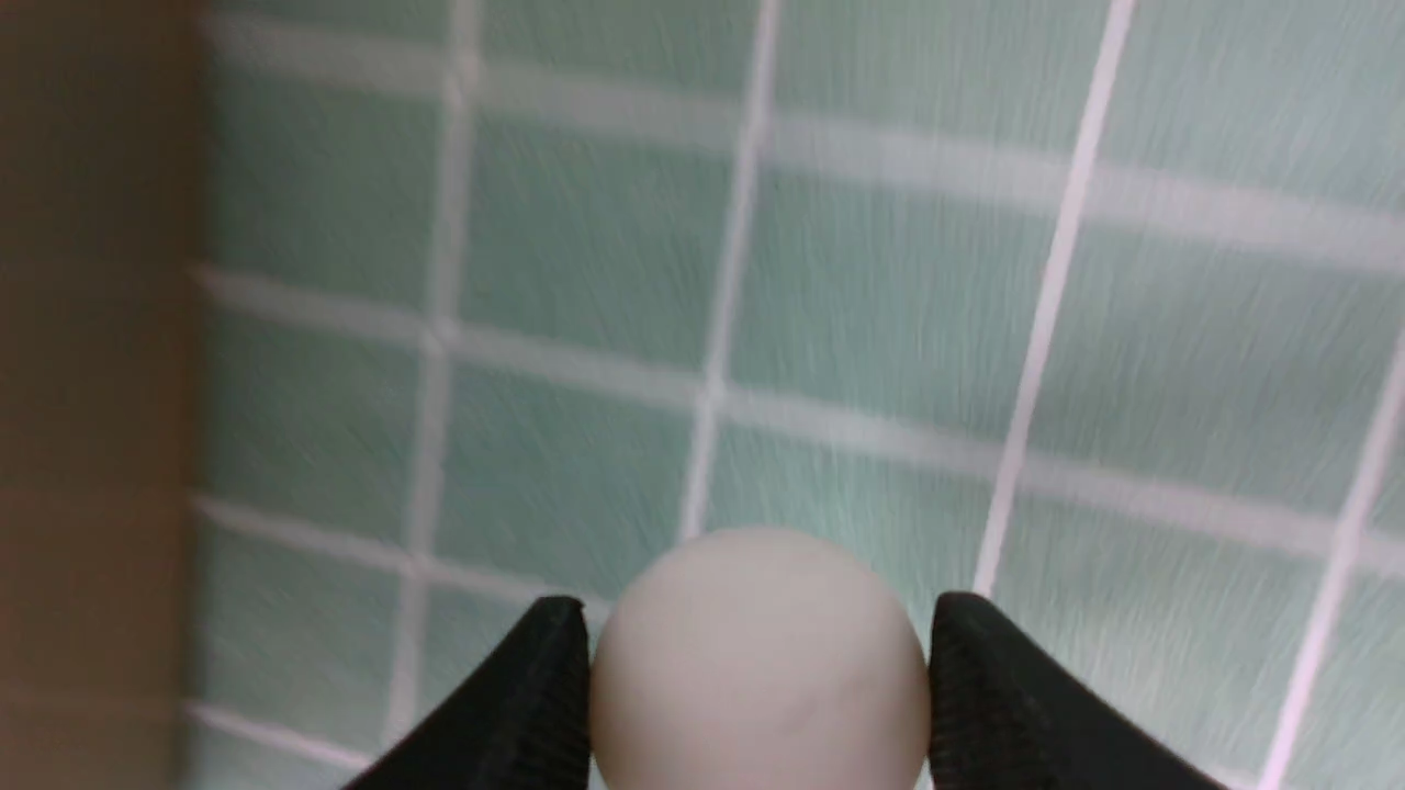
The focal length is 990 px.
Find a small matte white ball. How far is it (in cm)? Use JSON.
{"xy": [759, 676], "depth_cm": 9.5}
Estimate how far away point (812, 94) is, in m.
0.133
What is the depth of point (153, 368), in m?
0.158
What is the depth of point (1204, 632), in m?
0.136
